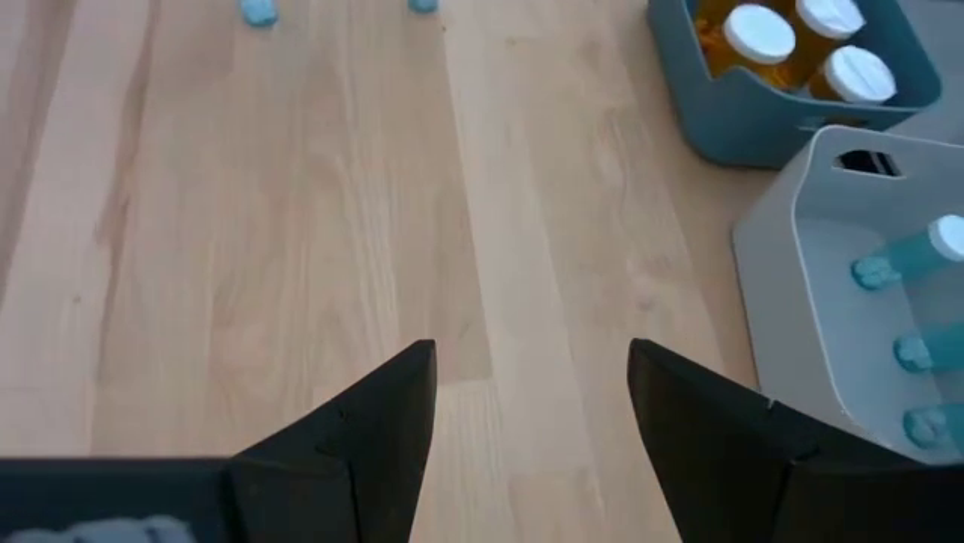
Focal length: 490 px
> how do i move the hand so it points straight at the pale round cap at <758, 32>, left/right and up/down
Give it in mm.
Right: 163 mm / up: 91 mm.
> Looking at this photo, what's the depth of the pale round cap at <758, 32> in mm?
307 mm.
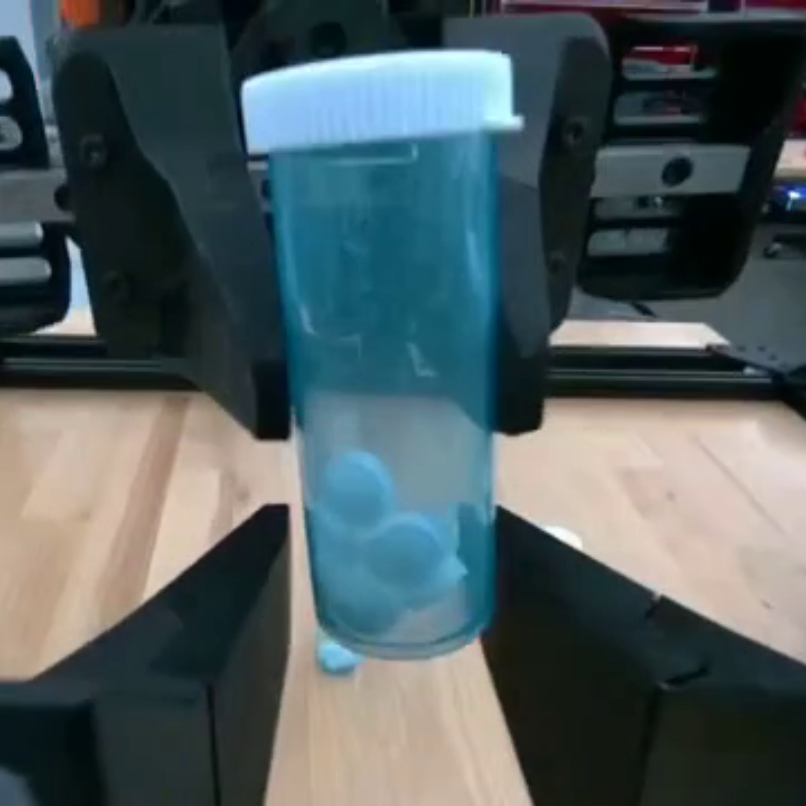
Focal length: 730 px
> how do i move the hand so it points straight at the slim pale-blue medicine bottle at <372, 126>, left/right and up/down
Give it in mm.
Left: 4 mm / up: 56 mm.
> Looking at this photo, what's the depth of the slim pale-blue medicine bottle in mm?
69 mm.
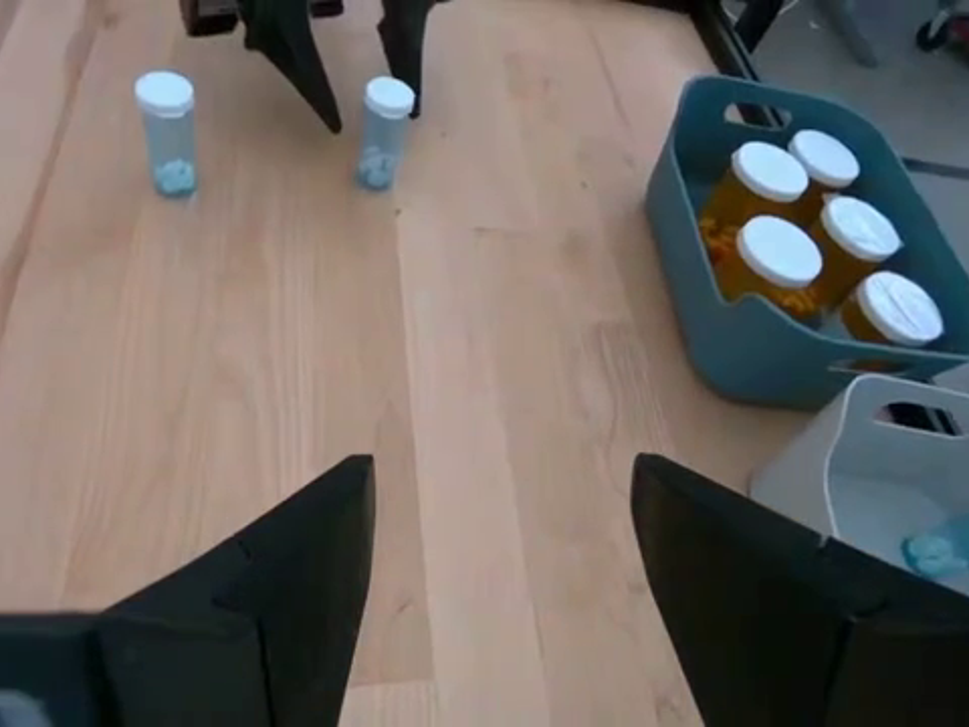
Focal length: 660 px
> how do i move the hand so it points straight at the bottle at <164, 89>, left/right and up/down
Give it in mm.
Left: 143 mm / up: 71 mm.
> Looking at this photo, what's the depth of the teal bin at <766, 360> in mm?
326 mm.
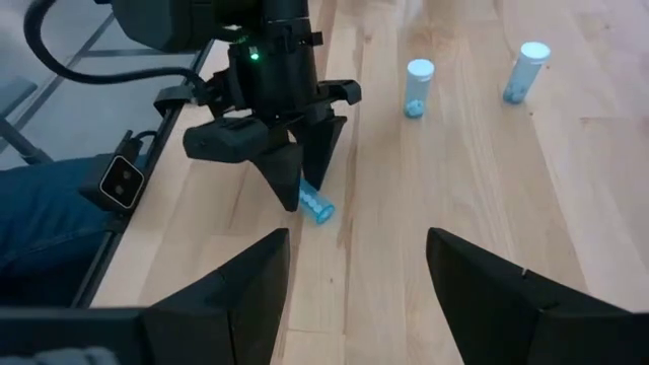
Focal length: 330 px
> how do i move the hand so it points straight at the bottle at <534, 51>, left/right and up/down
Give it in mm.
Right: 196 mm / up: 66 mm.
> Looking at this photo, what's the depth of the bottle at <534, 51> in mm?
323 mm.
